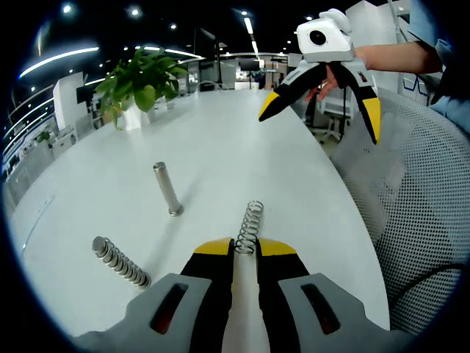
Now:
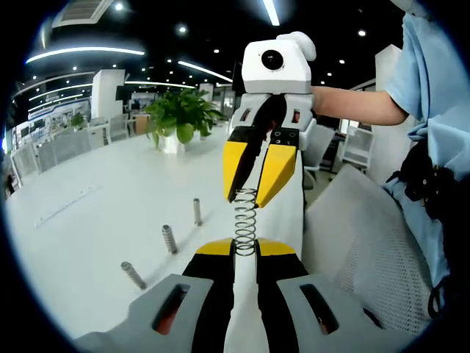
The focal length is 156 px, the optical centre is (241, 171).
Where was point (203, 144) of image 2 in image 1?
[171, 112]
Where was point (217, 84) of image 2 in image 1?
[179, 61]
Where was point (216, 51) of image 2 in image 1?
[173, 26]
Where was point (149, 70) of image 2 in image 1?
[107, 64]
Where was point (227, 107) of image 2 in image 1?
[193, 83]
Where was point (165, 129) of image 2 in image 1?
[122, 102]
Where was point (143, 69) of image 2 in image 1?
[101, 65]
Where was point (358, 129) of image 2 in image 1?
hidden
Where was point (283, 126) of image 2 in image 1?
moved
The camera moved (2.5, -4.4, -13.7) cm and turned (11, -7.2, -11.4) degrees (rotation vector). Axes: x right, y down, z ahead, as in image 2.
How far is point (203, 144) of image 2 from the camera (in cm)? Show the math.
Same point in image 1: (171, 112)
Lens distortion: too large to triangulate
Depth ≈ 86.0 cm
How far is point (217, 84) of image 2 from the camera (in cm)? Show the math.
Same point in image 1: (179, 61)
Lens distortion: too large to triangulate
Depth ≈ 550.1 cm
